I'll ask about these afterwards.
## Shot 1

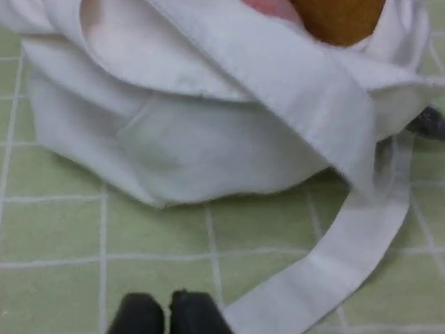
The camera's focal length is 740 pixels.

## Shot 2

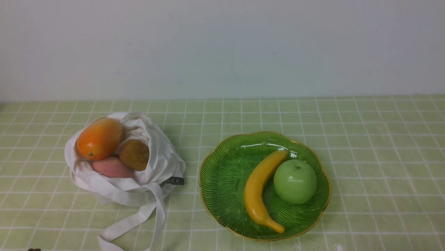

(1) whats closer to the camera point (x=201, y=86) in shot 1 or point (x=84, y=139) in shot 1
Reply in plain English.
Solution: Point (x=201, y=86) in shot 1 is nearer the lens.
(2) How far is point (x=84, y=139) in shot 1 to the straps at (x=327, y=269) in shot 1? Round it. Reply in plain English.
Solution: Estimated: 12 centimetres.
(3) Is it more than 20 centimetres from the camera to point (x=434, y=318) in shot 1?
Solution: Yes.
